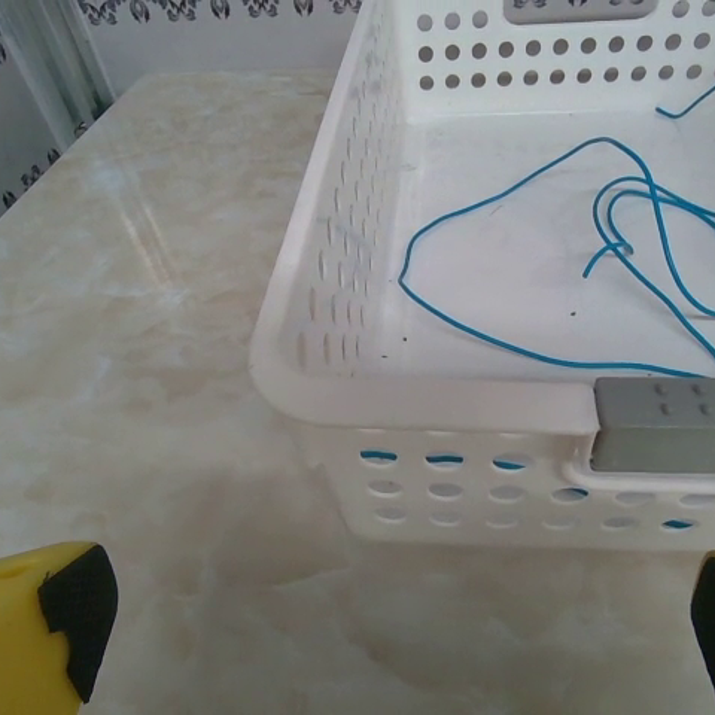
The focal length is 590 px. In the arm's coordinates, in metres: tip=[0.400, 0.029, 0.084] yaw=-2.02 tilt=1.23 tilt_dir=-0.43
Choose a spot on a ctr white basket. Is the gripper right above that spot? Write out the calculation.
Ctr white basket: pixel (422, 469)
Where the gripper would land: (412, 701)
Error right in the picture ≈ 0.004 m
Error up in the picture ≈ 0.031 m
Picture right, in the arm's axes = (cos(yaw), sin(yaw)) = (cos(-2.02), sin(-2.02)) = (-0.434, -0.901)
Picture up, in the arm's axes = (-sin(yaw), cos(yaw)) = (0.901, -0.434)
Move = error right · picture right + error up · picture up = 0.004 · (-0.434, -0.901) + 0.031 · (0.901, -0.434) = (0.026, -0.017) m
Goal = tip + move = (0.400, 0.029) + (0.026, -0.017) = (0.426, 0.012) m
Distance to move = √(0.026² + (-0.017)²) = 0.031 m
Lined up (within 0.02 m)? 0.031 ≥ 0.02, so no
